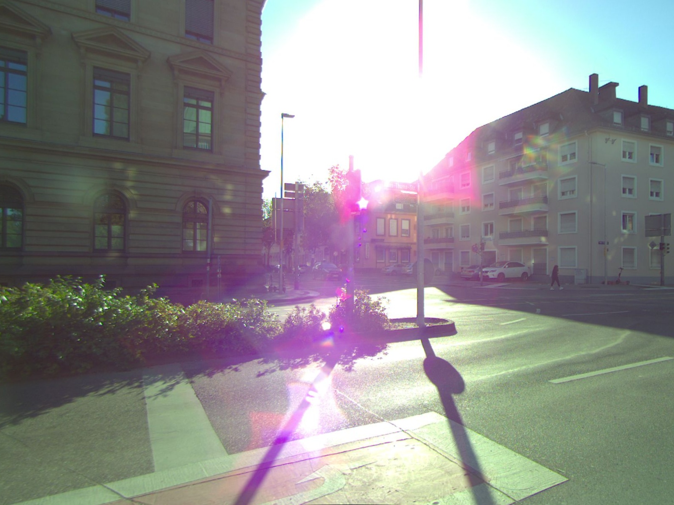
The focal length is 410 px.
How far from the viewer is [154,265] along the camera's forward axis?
18.2m

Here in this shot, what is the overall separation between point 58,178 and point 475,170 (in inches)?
1411

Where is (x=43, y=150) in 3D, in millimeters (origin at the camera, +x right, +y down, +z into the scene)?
(-11258, -3784, 16457)

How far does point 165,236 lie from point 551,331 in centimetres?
1587

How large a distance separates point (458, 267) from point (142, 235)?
26851 mm

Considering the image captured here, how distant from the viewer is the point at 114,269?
1743cm

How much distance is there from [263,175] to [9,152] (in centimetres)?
985

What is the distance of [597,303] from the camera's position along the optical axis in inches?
554

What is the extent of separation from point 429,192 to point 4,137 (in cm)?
3878

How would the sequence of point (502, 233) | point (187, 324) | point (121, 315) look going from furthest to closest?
1. point (502, 233)
2. point (187, 324)
3. point (121, 315)

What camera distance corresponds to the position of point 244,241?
2022 cm

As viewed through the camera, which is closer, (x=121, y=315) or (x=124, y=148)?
(x=121, y=315)

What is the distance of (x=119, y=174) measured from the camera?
1772 cm

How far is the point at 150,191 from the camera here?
18.3m

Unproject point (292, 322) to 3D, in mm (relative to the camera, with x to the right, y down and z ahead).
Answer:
(-813, 1234, 7654)

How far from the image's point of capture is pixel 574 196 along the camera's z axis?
31606mm

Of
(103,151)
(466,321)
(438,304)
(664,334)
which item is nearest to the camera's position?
(664,334)

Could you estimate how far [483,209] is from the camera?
40.8 meters

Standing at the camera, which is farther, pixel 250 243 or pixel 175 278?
pixel 250 243

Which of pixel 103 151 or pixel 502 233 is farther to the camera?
pixel 502 233

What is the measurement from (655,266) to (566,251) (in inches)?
231

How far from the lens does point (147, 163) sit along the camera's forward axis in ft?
59.8

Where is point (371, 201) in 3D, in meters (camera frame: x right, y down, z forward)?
(4.88, -6.83, 57.46)
